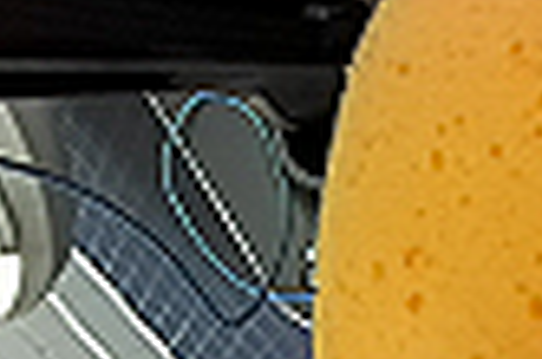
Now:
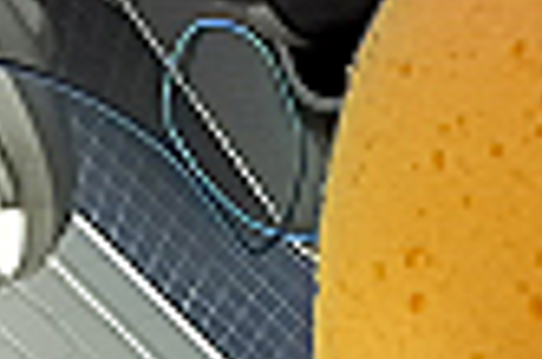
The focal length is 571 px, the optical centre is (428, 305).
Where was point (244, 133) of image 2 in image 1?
[237, 198]
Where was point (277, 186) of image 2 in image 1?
[265, 246]
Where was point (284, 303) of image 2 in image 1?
[270, 345]
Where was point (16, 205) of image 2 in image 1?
[15, 251]
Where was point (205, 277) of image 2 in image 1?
[194, 316]
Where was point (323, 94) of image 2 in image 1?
[311, 173]
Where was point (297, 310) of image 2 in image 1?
[282, 353]
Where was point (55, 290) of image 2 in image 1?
[48, 323]
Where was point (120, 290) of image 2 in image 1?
[110, 323]
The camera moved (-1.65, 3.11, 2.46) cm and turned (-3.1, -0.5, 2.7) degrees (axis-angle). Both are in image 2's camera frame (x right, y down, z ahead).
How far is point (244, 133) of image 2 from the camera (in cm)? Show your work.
Match in image 1: (237, 198)
Lens distortion: small
Without the rotation = (237, 198) rotated by (3.1, 0.5, -2.7) degrees = (235, 175)
Shift in y = 175 - 133 = 42 px
Pixels from centre = 175 - 305 = -130 px
Depth = (focal length × move down - pixels from centre × move ahead) / shift = (571 × 3.11 - (-130) × 2.46) / 42 = (1775.81 - (-319.8)) / 42 = 2095.61 / 42 = 49.9 cm
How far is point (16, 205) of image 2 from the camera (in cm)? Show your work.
Match in image 1: (15, 251)
Lens distortion: small
Without the rotation = (15, 251) rotated by (3.1, 0.5, -2.7) degrees = (17, 240)
Shift in y = 240 - 205 = 35 px
Pixels from centre = 240 - 305 = -65 px
Depth = (focal length × move down - pixels from centre × move ahead) / shift = (571 × 3.11 - (-65) × 2.46) / 35 = (1775.81 - (-159.9)) / 35 = 1935.71 / 35 = 55.3 cm
